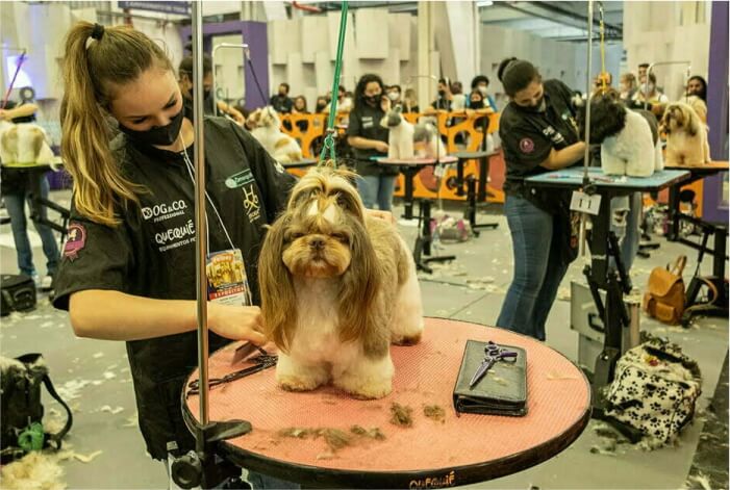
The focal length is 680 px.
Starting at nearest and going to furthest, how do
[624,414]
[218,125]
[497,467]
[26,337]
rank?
[497,467] → [218,125] → [624,414] → [26,337]

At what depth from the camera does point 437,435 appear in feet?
4.12

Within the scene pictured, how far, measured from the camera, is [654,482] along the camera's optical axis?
2.83 m

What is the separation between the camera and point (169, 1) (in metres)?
11.0

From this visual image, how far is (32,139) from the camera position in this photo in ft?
18.2

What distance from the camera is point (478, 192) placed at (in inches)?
369

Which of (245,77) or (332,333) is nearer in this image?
(332,333)

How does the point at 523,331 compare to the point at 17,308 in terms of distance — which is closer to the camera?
the point at 523,331

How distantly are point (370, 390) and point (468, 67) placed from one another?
1413 cm

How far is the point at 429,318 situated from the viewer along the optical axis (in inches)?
76.6

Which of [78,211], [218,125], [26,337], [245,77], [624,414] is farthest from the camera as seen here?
[245,77]

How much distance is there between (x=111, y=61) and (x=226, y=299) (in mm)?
608

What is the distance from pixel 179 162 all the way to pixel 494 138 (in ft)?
32.7

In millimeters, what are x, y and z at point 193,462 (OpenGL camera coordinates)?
(-281, -355, -1111)

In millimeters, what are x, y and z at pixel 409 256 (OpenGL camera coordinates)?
(114, -29, -1728)

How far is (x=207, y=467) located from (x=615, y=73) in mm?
22571

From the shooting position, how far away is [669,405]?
10.1ft

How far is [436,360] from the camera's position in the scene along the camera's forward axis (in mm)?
1630

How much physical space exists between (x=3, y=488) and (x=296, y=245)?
2.33 metres

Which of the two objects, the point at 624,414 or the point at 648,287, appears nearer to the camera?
the point at 624,414

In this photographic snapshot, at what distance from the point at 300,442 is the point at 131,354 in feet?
2.32

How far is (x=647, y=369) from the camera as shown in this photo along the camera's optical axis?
10.3 feet

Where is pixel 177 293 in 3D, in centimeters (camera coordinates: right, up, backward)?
(-45, -12, -165)
